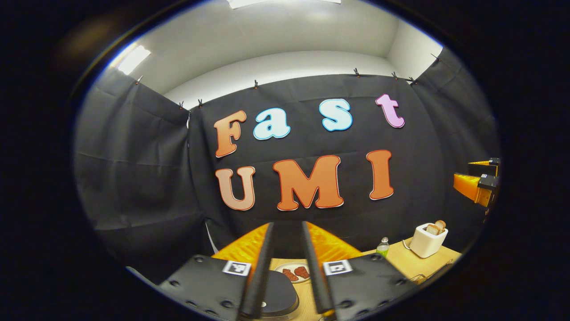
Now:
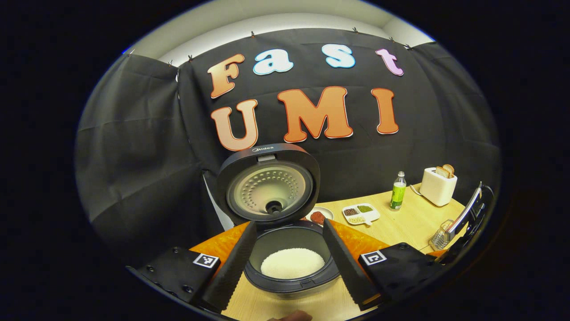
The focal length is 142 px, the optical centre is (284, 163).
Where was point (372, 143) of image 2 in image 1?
[364, 209]
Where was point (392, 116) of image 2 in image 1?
[387, 179]
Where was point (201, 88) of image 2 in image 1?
[208, 142]
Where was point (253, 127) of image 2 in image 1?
[250, 192]
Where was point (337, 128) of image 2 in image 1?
[327, 199]
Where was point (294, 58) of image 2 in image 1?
[291, 120]
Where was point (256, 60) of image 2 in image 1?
[257, 121]
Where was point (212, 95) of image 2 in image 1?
[216, 154]
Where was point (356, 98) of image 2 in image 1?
[349, 166]
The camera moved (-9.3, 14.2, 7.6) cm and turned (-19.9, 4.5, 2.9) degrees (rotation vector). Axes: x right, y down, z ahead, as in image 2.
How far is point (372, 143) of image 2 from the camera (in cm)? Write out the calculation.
Same point in image 1: (364, 209)
Lens distortion: too large to triangulate
Estimated depth ≈ 65.4 cm
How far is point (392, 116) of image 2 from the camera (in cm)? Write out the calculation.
Same point in image 1: (387, 179)
Lens distortion: too large to triangulate
Estimated depth ≈ 58.4 cm
